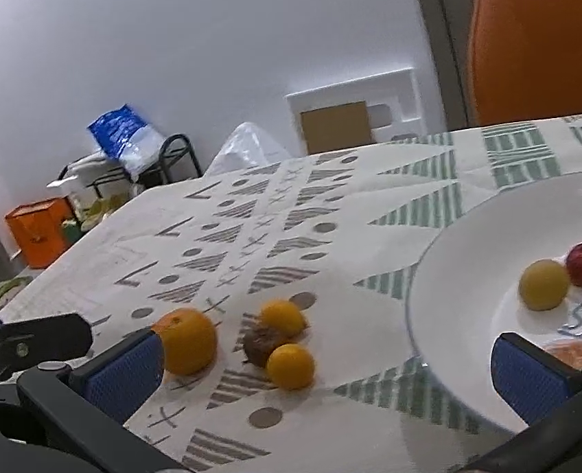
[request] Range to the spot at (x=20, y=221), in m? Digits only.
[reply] 2.46
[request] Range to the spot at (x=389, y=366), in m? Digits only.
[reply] 0.26
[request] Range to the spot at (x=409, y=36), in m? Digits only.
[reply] 1.58
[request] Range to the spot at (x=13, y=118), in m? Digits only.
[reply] 2.30
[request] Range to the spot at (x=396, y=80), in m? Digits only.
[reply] 1.65
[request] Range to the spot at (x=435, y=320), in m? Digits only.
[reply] 0.23
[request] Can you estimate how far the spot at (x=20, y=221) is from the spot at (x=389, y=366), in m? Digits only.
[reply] 2.66
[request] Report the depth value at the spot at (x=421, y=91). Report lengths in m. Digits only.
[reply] 1.66
